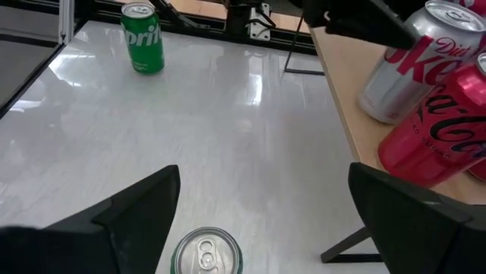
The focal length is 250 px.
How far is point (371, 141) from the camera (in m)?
0.28
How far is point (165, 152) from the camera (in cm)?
41.3
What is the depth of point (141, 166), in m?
0.39
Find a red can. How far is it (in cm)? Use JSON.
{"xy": [433, 147], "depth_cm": 20.4}
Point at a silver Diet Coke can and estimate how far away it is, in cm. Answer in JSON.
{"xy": [449, 27], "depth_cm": 21.2}
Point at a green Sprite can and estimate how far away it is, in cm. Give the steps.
Position in the image: (208, 251)
Opposite edges: (175, 250), (240, 250)
Apparent span = 240 − 175 = 65 px
True span ≈ 5.7 cm
Distance = focal length × true span / apparent span = 250 × 5.7 / 65 = 21.9 cm
